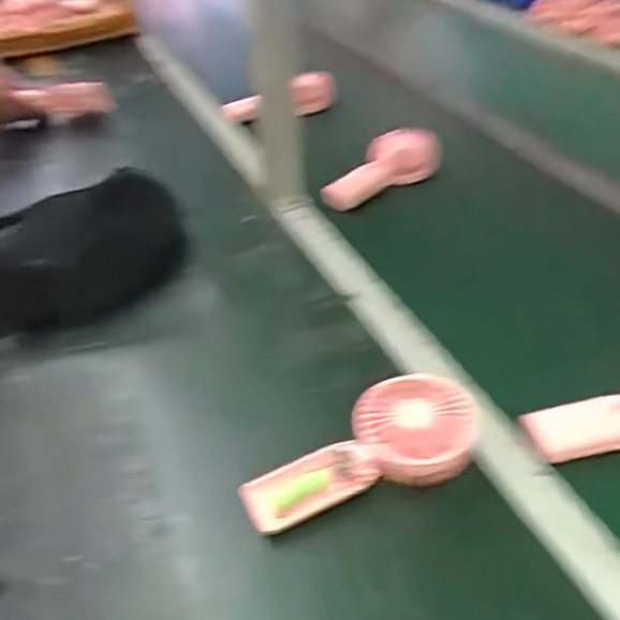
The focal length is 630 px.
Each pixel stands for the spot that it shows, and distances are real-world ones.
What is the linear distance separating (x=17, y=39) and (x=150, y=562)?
1108mm

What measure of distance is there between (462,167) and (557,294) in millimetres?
281

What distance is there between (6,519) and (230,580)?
0.616 ft

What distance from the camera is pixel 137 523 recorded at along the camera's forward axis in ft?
1.56

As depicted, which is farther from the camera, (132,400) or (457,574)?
(132,400)

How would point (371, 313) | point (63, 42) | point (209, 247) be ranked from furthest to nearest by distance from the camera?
point (63, 42), point (209, 247), point (371, 313)

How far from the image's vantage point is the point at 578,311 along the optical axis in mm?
1016

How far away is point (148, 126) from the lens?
3.282 ft

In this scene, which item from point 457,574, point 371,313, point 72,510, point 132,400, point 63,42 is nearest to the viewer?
point 457,574

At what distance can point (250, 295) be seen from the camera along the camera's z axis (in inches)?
27.03

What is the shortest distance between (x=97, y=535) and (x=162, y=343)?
211 millimetres

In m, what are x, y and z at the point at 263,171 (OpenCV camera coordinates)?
(-0.078, -0.233, 1.062)

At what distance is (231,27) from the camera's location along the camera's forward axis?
1611 millimetres

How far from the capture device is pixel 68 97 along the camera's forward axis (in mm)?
955

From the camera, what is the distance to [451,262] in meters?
0.96

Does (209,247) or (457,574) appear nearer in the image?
(457,574)

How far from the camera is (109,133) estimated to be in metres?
1.01

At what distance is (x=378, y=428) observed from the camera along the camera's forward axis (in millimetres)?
503

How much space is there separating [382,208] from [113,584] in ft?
1.95

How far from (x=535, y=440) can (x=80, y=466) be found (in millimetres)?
381

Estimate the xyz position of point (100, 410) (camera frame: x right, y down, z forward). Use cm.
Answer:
(-19.2, 9.2, 57.9)

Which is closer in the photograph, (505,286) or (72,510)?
(72,510)

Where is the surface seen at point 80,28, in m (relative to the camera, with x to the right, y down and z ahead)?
(-0.472, -0.580, 1.307)
